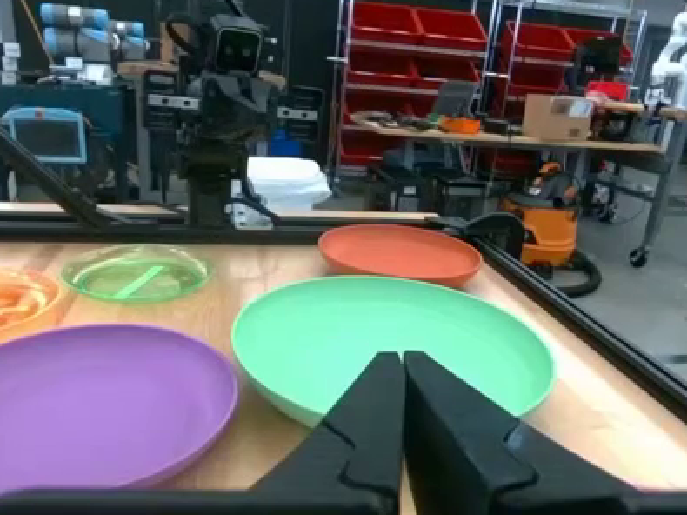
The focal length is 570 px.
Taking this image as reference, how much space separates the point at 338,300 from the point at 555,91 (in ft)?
12.757

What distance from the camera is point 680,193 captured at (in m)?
3.685

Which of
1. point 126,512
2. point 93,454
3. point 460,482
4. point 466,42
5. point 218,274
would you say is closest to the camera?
point 126,512

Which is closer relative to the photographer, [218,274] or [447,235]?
[218,274]

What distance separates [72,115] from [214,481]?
2178 mm

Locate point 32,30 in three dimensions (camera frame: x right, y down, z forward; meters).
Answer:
(-1.343, -0.977, 2.430)

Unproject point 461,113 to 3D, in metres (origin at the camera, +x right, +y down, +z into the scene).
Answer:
(0.686, -0.830, 3.289)

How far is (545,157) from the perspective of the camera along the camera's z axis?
3.388 meters

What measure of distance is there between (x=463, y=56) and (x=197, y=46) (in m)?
3.480

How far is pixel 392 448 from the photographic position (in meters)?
0.066

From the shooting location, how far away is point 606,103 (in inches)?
130.04

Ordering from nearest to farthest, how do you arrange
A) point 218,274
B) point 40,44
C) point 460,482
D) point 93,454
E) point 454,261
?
point 460,482 → point 93,454 → point 218,274 → point 454,261 → point 40,44

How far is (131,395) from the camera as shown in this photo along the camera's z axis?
15.60 inches

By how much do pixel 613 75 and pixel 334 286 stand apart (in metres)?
3.886

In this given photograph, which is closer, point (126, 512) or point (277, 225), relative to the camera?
point (126, 512)

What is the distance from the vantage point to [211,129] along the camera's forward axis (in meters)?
0.556

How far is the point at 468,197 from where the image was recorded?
9.773ft

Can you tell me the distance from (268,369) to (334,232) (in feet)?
1.079

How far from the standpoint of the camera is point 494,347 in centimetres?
47.7

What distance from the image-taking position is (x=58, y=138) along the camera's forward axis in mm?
2161

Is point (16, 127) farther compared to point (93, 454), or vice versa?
point (16, 127)

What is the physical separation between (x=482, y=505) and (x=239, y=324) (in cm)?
38.2

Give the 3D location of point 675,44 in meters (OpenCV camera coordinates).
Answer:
(1.882, -1.205, 3.205)
